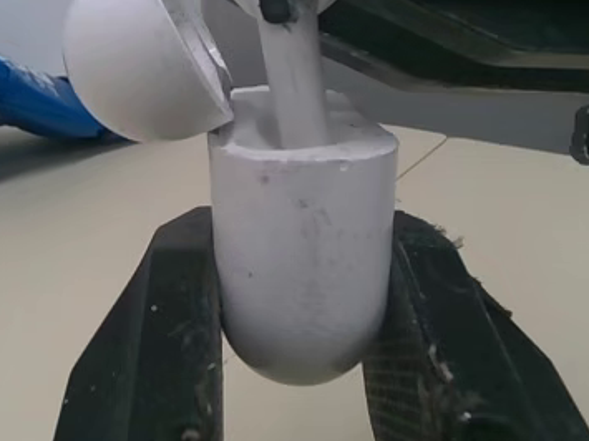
In this image, the depth of pixel (357, 40) is roughly 8.4 cm.
In camera coordinates, pixel (208, 261) has a depth of 7.6 cm.
Pixel (357, 40) lies at a distance from pixel (448, 428) of about 4.8 cm.
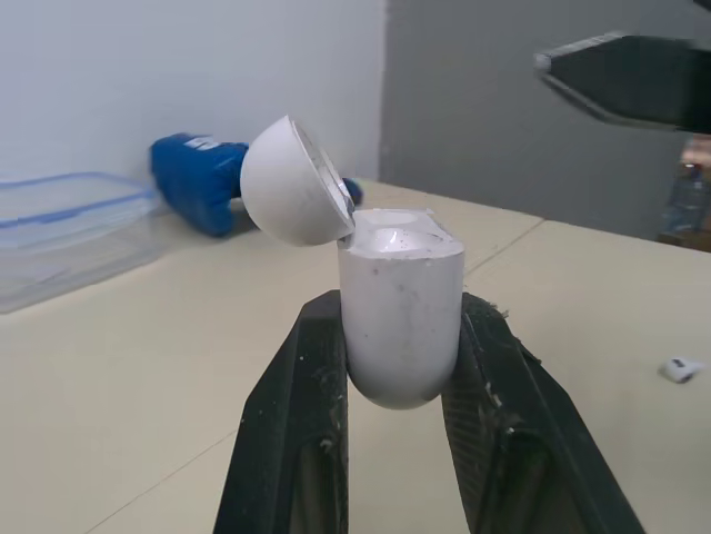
In this image, the depth of the flipped-open earbud case at (400, 322) is roughly 6.9 cm.
In camera coordinates, pixel (250, 403) has a depth of 6.3 cm.
Pixel (296, 359) lies at a distance from the flipped-open earbud case at (400, 322) of about 1.7 cm.
